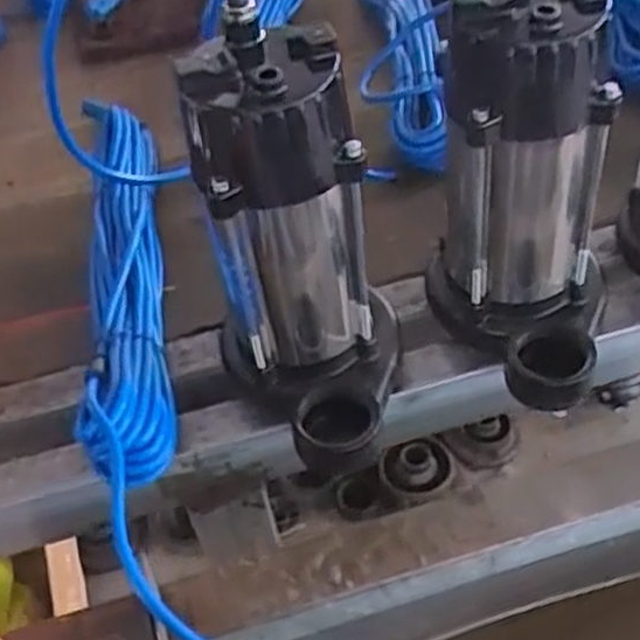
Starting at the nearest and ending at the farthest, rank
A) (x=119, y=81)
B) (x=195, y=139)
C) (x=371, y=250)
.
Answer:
(x=195, y=139) < (x=371, y=250) < (x=119, y=81)

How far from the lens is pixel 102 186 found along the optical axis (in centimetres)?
71.7

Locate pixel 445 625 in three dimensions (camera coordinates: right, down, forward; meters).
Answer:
(0.083, 0.202, 0.581)

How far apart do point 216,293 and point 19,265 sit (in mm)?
184

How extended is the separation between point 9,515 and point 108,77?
19.64 inches

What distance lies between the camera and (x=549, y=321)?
588 mm

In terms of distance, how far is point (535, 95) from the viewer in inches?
18.79

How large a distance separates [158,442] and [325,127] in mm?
228

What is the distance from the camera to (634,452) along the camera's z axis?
0.557 metres

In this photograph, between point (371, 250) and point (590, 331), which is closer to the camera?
point (590, 331)

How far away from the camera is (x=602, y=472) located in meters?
0.546

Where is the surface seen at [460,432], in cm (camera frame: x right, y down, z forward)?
(21.5, 17.2, 135.1)

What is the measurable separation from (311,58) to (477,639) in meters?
0.388

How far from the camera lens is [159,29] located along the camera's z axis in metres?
0.948

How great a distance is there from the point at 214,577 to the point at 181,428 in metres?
0.107

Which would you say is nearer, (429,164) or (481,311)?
(481,311)

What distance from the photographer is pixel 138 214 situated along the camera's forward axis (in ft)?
2.312

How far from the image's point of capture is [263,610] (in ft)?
1.668

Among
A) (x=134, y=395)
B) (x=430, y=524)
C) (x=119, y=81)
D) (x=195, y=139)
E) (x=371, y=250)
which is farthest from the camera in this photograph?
(x=119, y=81)

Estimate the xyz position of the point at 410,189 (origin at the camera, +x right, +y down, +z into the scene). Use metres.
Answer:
(0.074, -0.106, 0.724)

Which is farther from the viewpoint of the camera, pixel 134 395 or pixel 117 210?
pixel 117 210

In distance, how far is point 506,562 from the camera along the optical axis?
1.760ft

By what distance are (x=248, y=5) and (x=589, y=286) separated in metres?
0.297
